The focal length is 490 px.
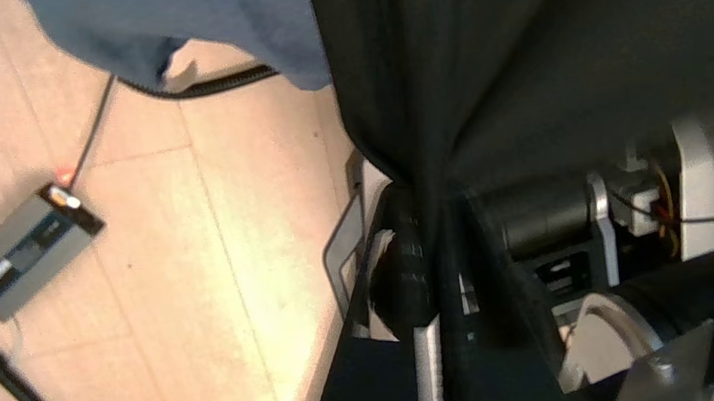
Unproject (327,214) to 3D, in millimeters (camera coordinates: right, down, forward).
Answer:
(-50, 24, 856)

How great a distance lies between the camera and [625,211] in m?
0.678

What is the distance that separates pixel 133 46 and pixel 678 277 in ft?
1.317

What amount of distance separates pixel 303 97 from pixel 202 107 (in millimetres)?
153

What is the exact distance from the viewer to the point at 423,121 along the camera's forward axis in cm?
11.0

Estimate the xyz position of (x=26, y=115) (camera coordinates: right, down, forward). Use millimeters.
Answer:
(-482, -124, 735)

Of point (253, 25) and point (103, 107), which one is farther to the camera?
point (103, 107)

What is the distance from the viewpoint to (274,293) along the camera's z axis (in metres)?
0.897

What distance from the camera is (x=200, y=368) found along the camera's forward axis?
3.042 ft

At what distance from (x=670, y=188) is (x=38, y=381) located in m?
1.072

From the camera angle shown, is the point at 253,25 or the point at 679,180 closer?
the point at 253,25

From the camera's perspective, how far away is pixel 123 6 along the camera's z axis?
0.228 m

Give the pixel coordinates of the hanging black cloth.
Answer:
(498, 44)

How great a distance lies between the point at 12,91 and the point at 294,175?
16.44 inches

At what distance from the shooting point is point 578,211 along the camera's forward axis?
0.659 m

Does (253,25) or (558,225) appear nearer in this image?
(253,25)

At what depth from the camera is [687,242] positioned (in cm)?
63.4

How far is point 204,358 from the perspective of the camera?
921mm
